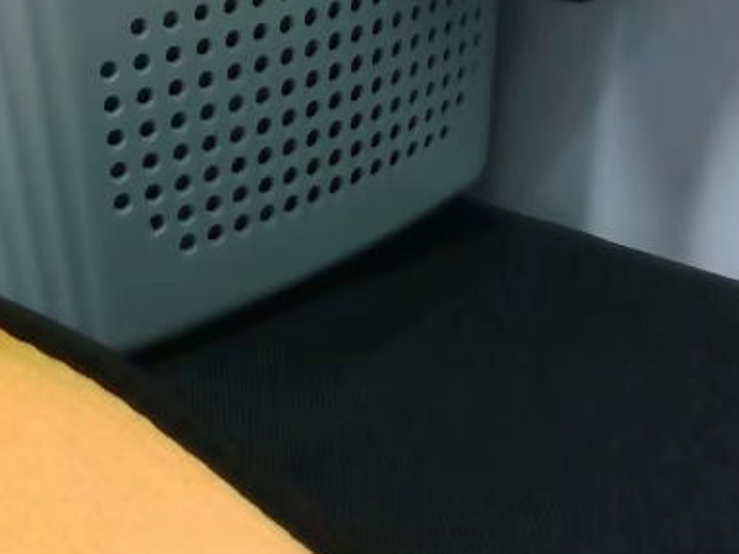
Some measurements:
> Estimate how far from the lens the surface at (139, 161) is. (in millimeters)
The surface at (139, 161) sits about 339 millimeters away.
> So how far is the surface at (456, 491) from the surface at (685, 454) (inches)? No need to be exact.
Straight line: 3 inches.
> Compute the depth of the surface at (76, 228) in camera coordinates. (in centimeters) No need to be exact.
34 centimeters, roughly.
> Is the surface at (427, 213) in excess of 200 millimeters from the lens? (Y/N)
Y.
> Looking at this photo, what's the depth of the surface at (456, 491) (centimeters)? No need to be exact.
I'd say 32 centimeters.
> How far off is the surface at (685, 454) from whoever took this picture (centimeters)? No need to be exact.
Around 33 centimeters.
